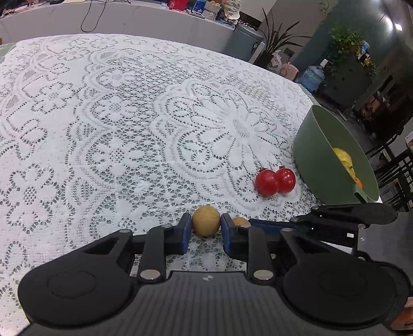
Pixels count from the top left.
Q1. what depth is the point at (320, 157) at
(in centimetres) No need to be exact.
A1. 23cm.

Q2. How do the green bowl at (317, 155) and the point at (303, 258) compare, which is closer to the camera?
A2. The point at (303, 258).

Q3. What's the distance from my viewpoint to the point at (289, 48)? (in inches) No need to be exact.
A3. 77in.

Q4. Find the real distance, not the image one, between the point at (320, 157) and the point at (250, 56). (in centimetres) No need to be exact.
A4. 159cm.

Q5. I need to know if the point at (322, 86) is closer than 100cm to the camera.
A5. No.

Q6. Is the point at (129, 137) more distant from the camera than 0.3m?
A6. No.

